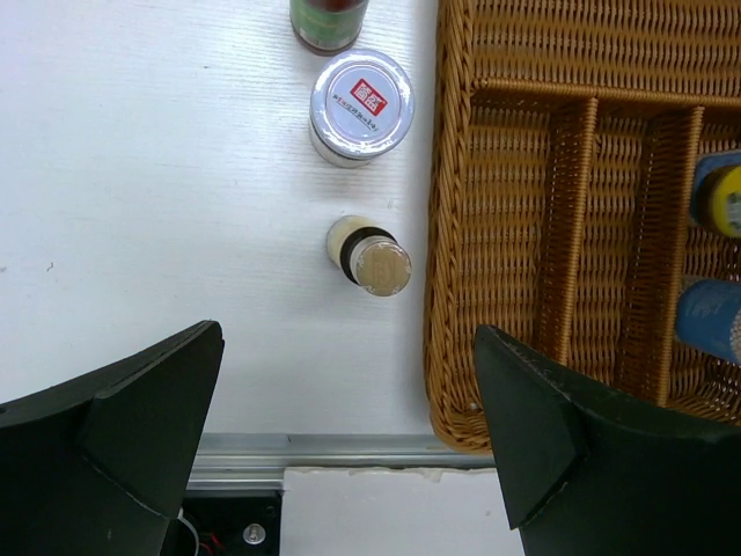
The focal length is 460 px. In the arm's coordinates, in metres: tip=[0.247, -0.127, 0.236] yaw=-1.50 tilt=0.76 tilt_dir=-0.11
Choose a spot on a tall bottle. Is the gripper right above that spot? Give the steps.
Tall bottle: at (327, 17)
Where the gripper would land: (311, 263)
Error right in the picture ≈ 0.009 m
Error up in the picture ≈ 0.158 m
Picture right, in the arm's axes = (cos(yaw), sin(yaw)) = (cos(-1.50), sin(-1.50)) = (0.071, -0.997)
Picture up, in the arm's axes = (-sin(yaw), cos(yaw)) = (0.997, 0.071)
Move = error right · picture right + error up · picture up = 0.009 · (0.071, -0.997) + 0.158 · (0.997, 0.071) = (0.158, 0.002) m
Target = tip + move = (0.247, -0.127) + (0.158, 0.002) = (0.405, -0.125) m
Length of the move = √(0.158² + 0.002²) = 0.158 m
Lined up (within 0.02 m)? 0.158 ≥ 0.02, so no
